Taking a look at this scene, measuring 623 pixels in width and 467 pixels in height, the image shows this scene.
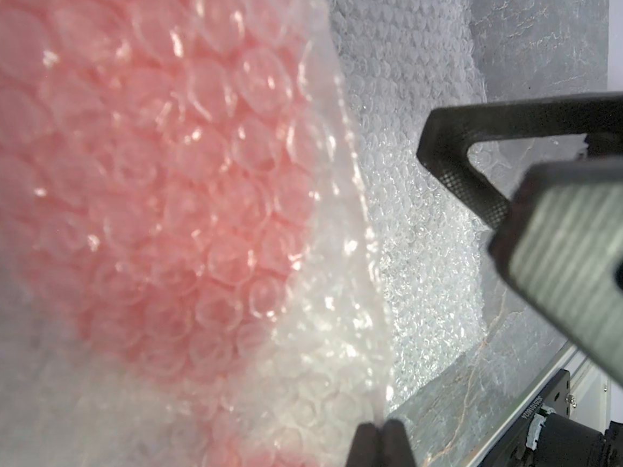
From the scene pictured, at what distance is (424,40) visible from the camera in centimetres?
22.1

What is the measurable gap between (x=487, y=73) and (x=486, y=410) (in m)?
0.27

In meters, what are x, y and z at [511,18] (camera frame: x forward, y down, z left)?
(0.281, -0.169, -0.168)

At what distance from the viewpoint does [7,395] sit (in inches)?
4.96

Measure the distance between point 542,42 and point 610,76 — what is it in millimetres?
233

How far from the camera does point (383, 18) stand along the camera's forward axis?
0.20 m

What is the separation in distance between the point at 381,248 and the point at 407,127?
0.239 feet

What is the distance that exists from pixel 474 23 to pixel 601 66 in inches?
12.56

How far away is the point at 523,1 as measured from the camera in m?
0.29

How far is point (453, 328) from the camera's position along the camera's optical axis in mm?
263

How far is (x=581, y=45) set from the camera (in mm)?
378

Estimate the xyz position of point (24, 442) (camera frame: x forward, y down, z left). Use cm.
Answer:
(13.0, 6.2, 8.9)

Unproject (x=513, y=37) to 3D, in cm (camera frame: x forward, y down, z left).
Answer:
(28.5, -15.6, -17.1)

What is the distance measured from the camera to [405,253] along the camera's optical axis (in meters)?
0.23

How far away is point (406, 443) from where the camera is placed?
0.08 meters

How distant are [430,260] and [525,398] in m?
0.23

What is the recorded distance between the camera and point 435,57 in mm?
228
